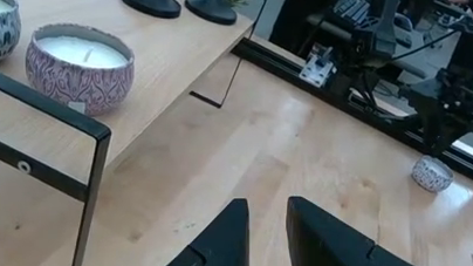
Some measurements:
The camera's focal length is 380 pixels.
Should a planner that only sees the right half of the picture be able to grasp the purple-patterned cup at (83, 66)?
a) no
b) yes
a
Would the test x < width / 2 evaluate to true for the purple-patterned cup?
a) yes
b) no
a
